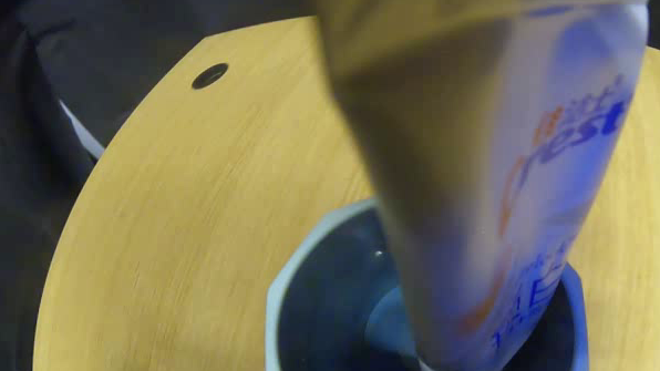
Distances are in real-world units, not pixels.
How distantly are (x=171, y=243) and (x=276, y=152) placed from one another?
13.1 centimetres

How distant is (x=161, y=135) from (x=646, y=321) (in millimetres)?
518

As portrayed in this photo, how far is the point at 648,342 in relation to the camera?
13.2cm

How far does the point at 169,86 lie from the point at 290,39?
195 millimetres

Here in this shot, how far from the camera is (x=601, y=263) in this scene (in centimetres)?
17.4

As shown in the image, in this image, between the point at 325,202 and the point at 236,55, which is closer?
the point at 325,202

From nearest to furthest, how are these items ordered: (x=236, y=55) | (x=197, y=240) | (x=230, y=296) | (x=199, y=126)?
(x=230, y=296), (x=197, y=240), (x=199, y=126), (x=236, y=55)

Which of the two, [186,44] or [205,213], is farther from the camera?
[186,44]

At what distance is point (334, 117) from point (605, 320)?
0.280 meters

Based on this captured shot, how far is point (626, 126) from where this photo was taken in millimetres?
226

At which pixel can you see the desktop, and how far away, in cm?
(157, 306), 27.1 cm

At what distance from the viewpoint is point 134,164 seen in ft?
1.310

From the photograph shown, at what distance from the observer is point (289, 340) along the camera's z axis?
0.264ft

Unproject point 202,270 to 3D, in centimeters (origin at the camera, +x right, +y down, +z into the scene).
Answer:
(-10.8, 7.1, 27.2)

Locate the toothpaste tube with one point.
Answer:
(490,152)

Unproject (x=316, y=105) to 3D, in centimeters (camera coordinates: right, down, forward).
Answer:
(-1.6, -8.7, 33.5)

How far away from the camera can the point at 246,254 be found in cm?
26.5

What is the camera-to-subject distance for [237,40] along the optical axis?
49.5 cm

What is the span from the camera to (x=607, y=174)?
0.681ft
